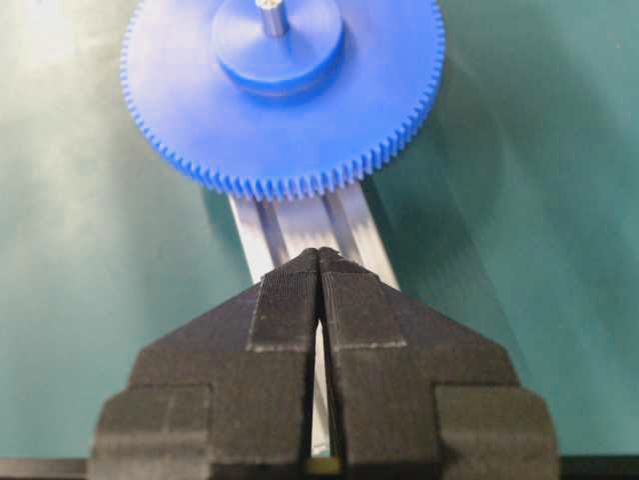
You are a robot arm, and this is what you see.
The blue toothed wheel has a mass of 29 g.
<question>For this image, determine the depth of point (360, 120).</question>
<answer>11.0 inches.</answer>
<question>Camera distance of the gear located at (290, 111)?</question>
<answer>11.2 inches.</answer>
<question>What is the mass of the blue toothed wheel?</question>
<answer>The blue toothed wheel has a mass of 29 g.</answer>
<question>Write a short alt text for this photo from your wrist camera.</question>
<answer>A blue toothed wheel on a metal shaft sits above a silver rail on a green surface, with dark gripper fingers in the foreground.</answer>
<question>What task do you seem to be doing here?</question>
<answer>I seem to be working on a gear assembly, perhaps placing a gear on a shaft or removing one.</answer>
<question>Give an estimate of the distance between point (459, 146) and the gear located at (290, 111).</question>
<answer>3.7 inches.</answer>
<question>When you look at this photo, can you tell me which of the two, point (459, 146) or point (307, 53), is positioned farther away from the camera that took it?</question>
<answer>Point (459, 146).</answer>
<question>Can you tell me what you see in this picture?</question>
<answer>I see a large blue gear with a metal pin through its raised hub, a grooved silver metal bar beneath it, a green surface, and the dark fingers of my gripper pointing towards them.</answer>
